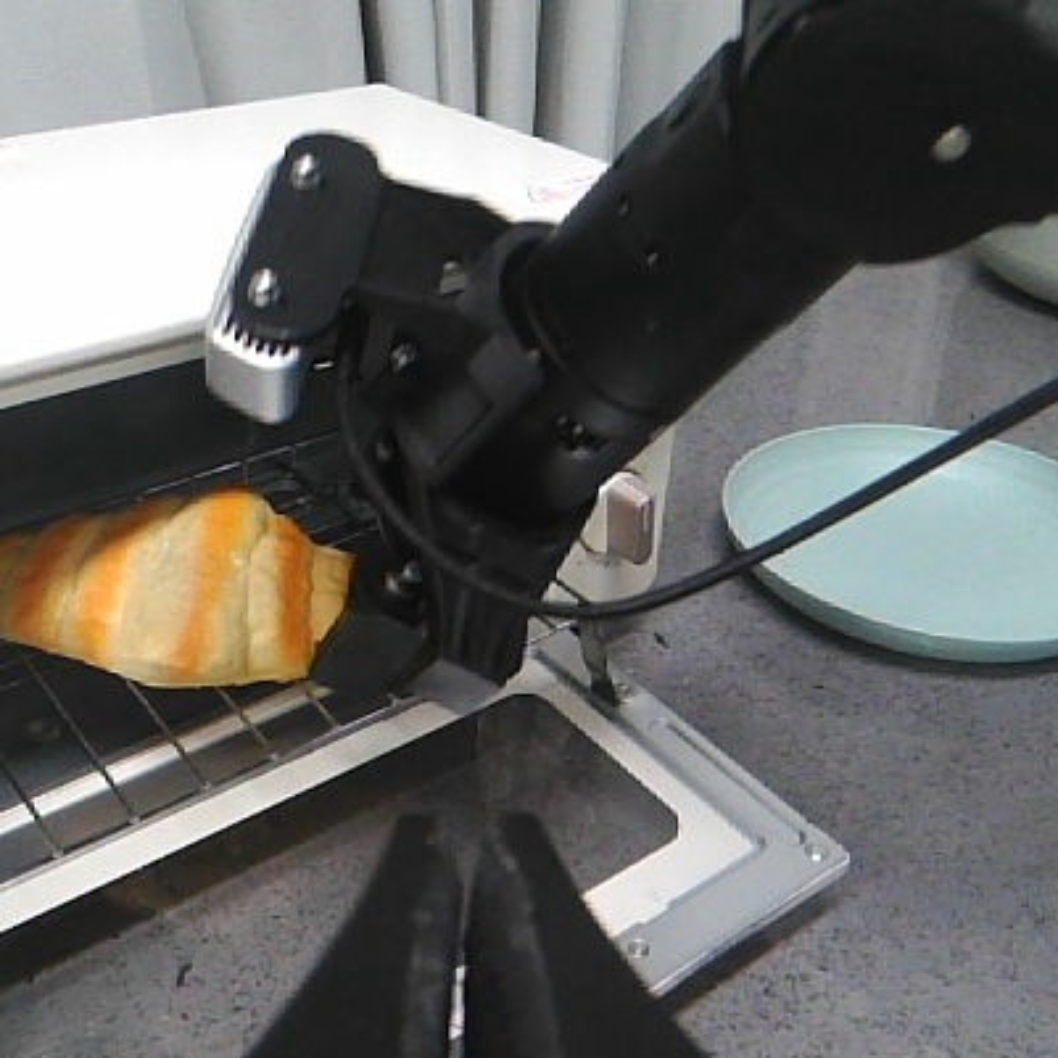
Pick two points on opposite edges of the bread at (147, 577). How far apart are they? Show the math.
Actual span ~ 6.1 cm
Endpoints: (147, 499), (147, 684)
Apparent span = 684 - 499 = 185 px
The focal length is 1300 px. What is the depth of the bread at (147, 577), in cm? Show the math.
Depth = focal length * actual span / apparent span = 1300 * 6.1 / 185 = 42.9 cm
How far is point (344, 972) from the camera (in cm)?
8.4
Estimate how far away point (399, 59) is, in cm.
71.6
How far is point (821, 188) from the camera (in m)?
0.239
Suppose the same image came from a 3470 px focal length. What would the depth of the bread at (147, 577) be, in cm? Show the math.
Depth = focal length * actual span / apparent span = 3470 * 6.1 / 185 = 114.4 cm
